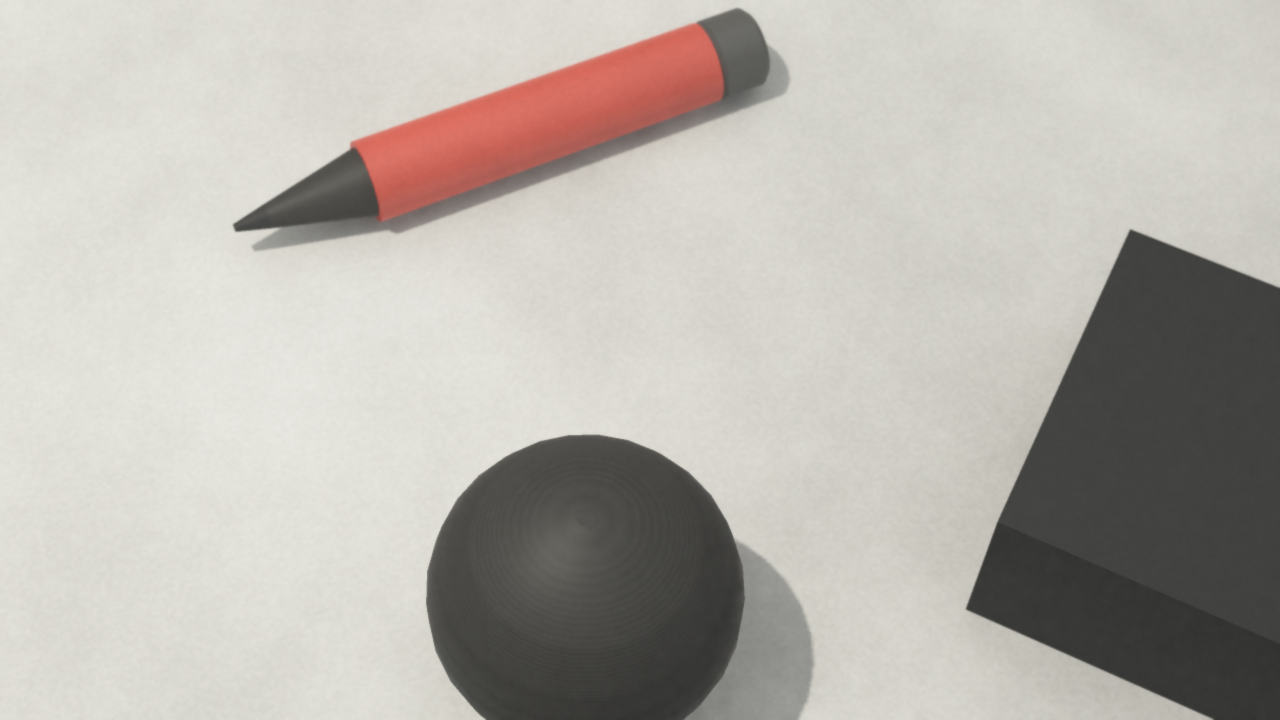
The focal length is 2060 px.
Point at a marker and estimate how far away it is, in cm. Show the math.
Location: (527, 124)
Opposite edges: (234, 228), (764, 39)
Size in the image = √((764 - 234)² + (228 - 39)²) = 563 px
Actual size ≈ 8.6 cm
Distance = focal length · actual size / size in the image = 2060 · 8.6 / 563 = 31.5 cm
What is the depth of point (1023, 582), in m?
0.267
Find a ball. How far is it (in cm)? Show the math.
Location: (585, 586)
Opposite edges: (427, 577), (743, 577)
Size in the image = 743 - 427 = 316 px
Actual size ≈ 3.8 cm
Distance = focal length · actual size / size in the image = 2060 · 3.8 / 316 = 24.8 cm
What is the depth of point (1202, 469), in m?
0.263
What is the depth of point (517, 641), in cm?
24.0
